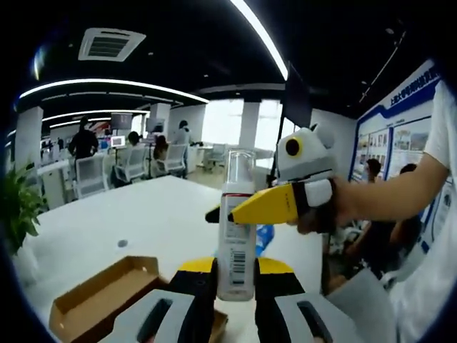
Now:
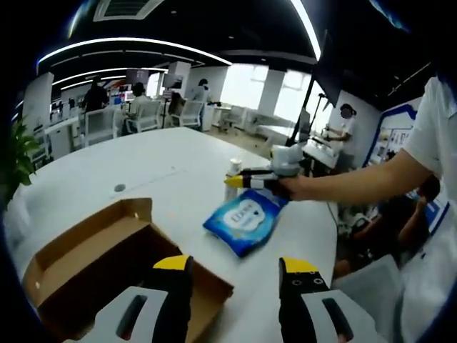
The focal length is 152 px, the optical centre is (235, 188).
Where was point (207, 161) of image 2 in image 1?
[195, 211]
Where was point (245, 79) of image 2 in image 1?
[223, 115]
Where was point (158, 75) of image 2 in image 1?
[140, 117]
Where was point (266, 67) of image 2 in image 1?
[242, 100]
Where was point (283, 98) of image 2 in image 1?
[260, 129]
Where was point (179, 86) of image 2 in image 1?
[161, 130]
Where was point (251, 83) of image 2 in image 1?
[229, 119]
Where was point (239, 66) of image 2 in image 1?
[216, 103]
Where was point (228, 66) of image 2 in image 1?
[206, 104]
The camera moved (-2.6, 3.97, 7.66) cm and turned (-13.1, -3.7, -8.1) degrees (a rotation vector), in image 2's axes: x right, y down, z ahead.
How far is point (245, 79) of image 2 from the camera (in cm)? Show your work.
In image 1: (223, 115)
Lens distortion: too large to triangulate
Depth by eye: about 404.5 cm
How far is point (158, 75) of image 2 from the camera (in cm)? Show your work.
In image 1: (140, 117)
Lens distortion: too large to triangulate
Depth by eye: about 426.4 cm
